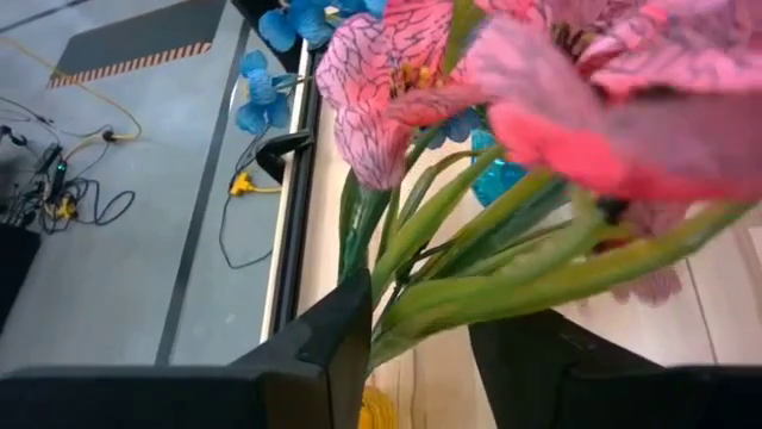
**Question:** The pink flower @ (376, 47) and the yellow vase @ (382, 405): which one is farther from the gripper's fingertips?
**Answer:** the yellow vase

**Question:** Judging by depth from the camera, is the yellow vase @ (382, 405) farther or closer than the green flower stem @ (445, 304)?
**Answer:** farther

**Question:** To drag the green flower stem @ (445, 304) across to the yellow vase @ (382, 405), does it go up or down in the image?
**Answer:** down

